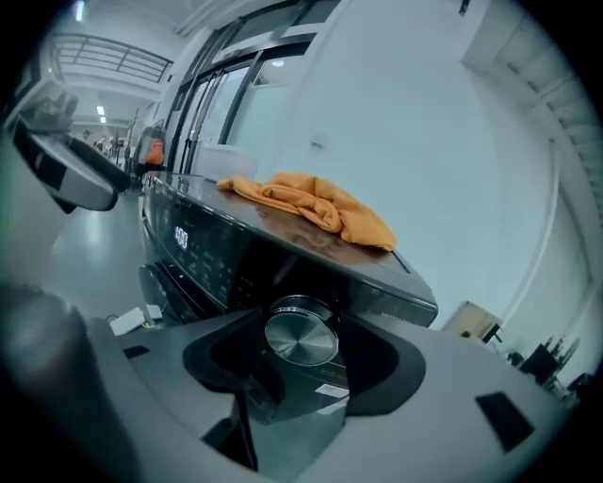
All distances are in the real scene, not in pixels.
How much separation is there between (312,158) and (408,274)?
0.87 m

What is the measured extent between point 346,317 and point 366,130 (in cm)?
95.7

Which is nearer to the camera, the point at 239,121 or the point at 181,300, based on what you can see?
the point at 181,300

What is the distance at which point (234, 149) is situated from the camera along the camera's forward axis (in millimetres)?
286

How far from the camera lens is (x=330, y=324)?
9.5 cm

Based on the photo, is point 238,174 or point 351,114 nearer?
point 238,174

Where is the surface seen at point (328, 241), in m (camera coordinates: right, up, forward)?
(0.032, -0.001, 0.159)

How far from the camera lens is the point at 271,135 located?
2.890 feet

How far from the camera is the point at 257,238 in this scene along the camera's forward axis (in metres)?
0.11

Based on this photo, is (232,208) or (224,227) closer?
(224,227)

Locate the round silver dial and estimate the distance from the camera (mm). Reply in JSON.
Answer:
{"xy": [300, 341], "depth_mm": 97}

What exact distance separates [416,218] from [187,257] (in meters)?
0.95

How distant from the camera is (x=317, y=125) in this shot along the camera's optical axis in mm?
756

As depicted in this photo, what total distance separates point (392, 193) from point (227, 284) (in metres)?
0.86

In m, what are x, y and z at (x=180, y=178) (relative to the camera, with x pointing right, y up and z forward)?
(-0.233, 0.120, 0.217)

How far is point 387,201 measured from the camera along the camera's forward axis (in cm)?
70.3

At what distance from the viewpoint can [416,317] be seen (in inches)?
3.45

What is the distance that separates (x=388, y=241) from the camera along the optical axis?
190 mm
